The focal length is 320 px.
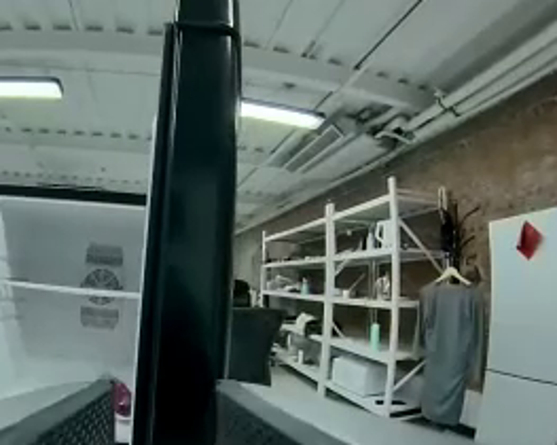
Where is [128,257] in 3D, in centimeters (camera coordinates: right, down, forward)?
(-34.4, 8.3, 68.3)

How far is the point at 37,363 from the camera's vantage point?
55.2cm

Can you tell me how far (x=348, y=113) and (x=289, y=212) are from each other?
2287 mm

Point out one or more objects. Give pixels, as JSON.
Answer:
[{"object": "fridge door", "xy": [185, 323]}]

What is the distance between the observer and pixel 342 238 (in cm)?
408.5

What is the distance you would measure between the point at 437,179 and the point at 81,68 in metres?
3.44

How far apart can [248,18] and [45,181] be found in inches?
172.84

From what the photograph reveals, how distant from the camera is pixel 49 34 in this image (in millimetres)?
1780

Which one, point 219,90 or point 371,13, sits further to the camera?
point 371,13

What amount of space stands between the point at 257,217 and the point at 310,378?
2.84m

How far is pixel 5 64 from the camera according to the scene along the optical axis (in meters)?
1.93

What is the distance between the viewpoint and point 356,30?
2.27 m

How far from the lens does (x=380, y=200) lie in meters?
2.88

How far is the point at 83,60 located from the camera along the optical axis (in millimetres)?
2202

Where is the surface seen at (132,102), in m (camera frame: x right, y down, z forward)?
(-1.456, -1.282, 2.976)

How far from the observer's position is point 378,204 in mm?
2909

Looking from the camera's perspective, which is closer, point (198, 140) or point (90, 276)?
point (198, 140)

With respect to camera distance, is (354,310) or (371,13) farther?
(354,310)
